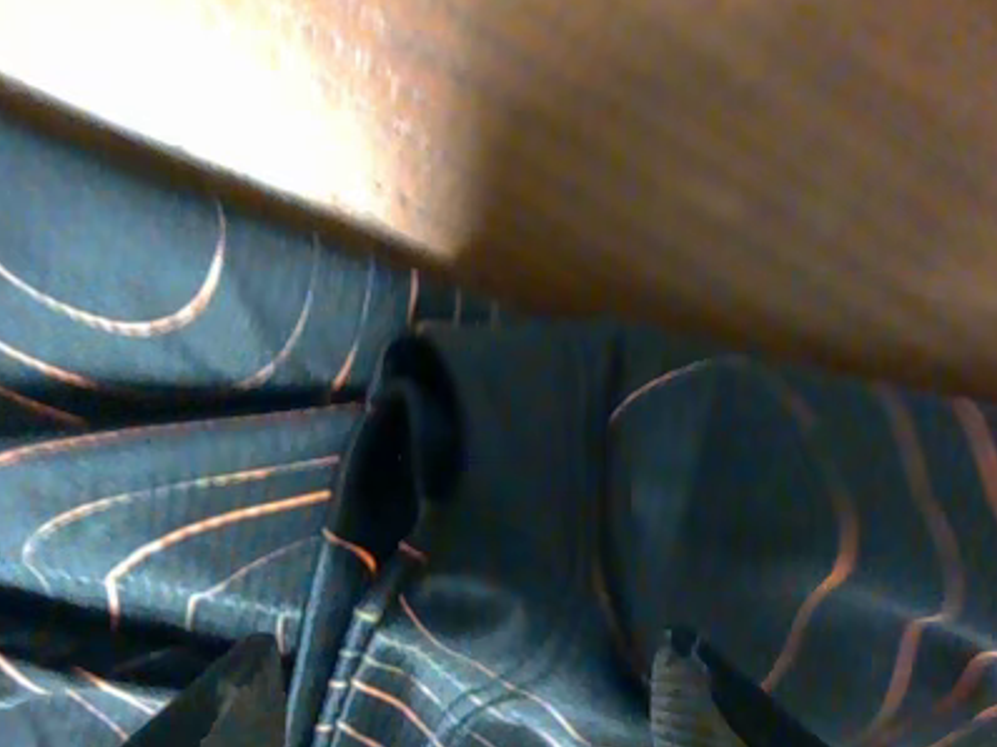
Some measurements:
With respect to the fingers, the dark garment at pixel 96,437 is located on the left.
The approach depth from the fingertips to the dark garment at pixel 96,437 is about 2.5 centimetres.
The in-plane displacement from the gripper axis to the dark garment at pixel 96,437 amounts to 4.9 centimetres left and 2.1 centimetres up.
